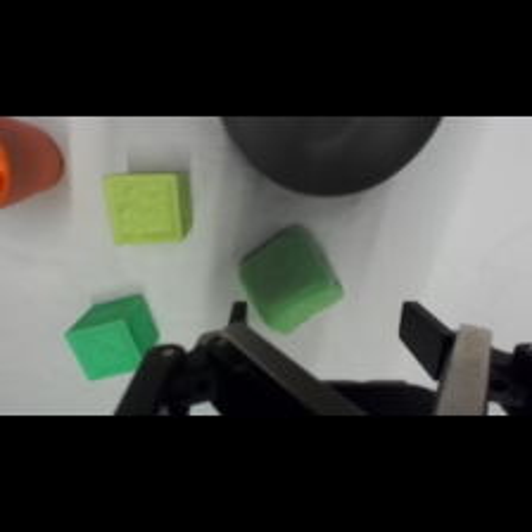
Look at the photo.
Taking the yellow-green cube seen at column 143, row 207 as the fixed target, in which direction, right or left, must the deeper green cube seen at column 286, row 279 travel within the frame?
Left

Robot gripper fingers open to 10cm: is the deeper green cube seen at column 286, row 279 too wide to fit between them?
No

